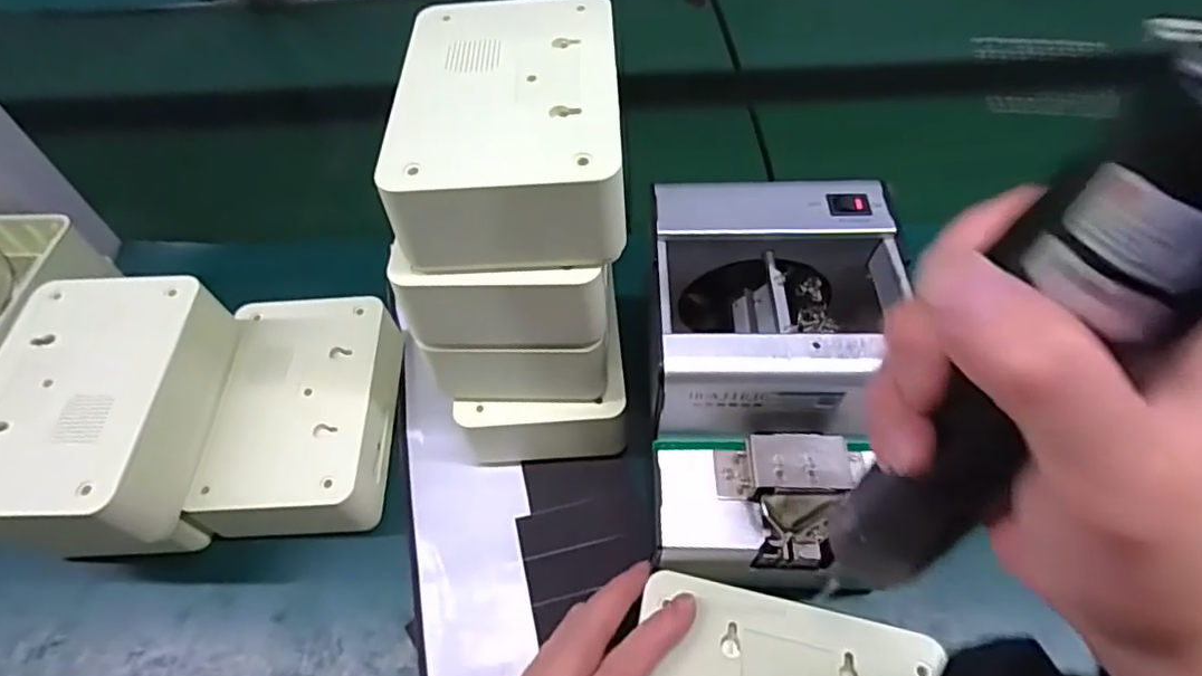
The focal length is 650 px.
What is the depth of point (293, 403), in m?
0.388
